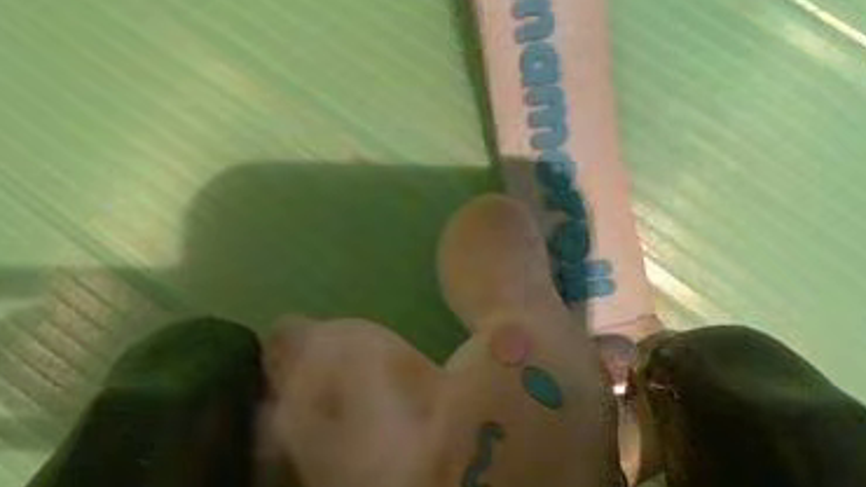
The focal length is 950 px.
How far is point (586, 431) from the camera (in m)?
0.085
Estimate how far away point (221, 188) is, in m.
0.124
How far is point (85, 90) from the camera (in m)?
0.127
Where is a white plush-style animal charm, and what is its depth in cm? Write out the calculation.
Pixel: (464, 471)
Opposite edges: (261, 439), (619, 479)
Size in pixels = √((619 - 261)² + (479 - 439)²) = 360 px
True size ≈ 3.4 cm
Depth = focal length · true size / size in pixels = 950 · 3.4 / 360 = 9.0 cm
